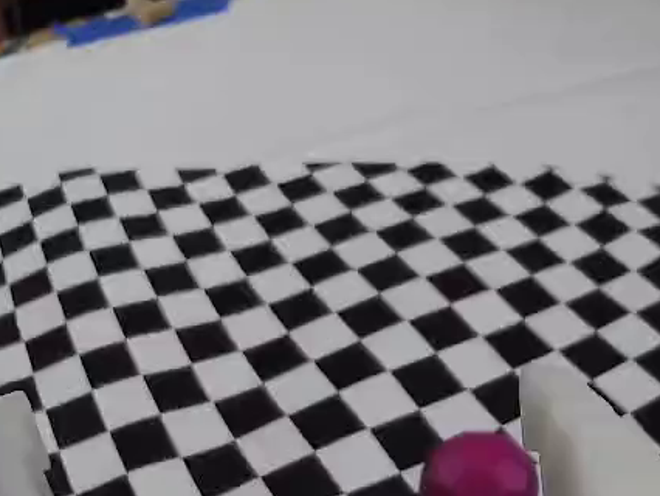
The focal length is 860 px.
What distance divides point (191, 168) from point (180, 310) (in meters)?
0.112

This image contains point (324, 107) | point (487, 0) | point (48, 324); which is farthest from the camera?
point (487, 0)

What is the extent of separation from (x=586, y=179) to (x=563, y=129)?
2.01 inches

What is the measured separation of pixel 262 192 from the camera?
403mm

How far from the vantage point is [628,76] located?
50.7 cm

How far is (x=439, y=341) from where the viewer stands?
313 millimetres

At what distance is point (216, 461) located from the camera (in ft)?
0.882

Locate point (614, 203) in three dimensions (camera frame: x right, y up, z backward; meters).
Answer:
(0.134, 0.021, -0.387)

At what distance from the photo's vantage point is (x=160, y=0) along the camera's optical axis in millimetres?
628

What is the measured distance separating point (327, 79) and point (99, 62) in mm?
160

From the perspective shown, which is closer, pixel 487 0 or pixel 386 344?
pixel 386 344

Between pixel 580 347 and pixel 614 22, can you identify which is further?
pixel 614 22

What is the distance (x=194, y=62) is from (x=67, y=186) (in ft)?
0.534

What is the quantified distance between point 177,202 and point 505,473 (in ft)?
0.744

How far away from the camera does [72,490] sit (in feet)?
0.843

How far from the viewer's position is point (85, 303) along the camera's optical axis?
33.0cm

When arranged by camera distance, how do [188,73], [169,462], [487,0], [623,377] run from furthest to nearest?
[487,0] > [188,73] > [623,377] > [169,462]

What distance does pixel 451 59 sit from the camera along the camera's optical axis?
20.72 inches

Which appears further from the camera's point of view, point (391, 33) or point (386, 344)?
point (391, 33)

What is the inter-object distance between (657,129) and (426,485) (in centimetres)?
29.8

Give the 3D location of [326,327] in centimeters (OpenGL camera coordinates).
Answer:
(-0.2, -3.0, -32.2)

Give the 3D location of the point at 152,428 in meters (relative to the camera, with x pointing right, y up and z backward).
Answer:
(-0.063, -0.062, -0.280)

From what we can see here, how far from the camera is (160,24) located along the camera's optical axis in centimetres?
58.6
